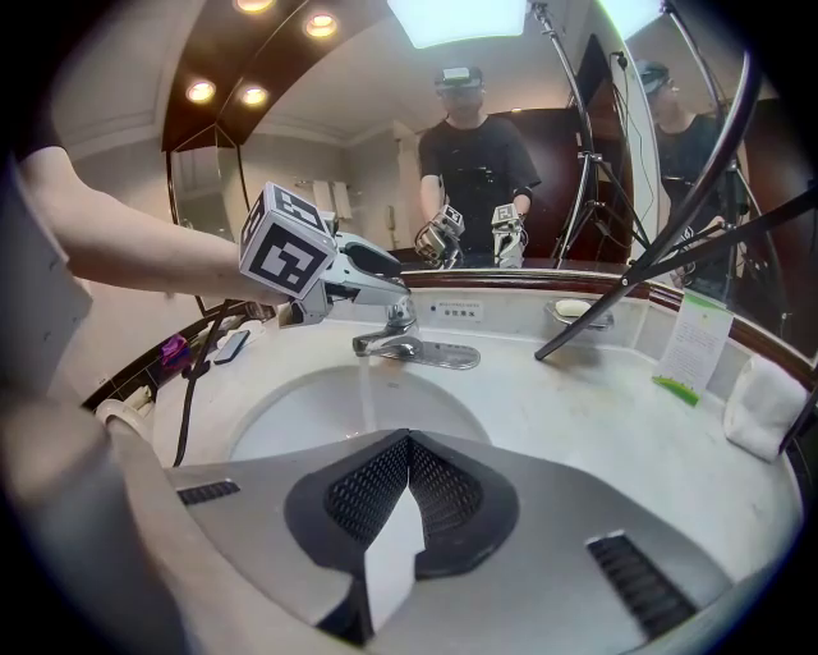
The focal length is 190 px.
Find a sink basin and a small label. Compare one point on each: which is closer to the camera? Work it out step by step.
Sink basin: pixel (320, 410), depth ≈ 30.9 cm
Small label: pixel (453, 310), depth ≈ 39.5 cm
Compare the depths: 30.9 < 39.5
Closer: sink basin
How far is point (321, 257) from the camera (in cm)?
14.9
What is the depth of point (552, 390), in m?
0.231
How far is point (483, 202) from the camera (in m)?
0.787
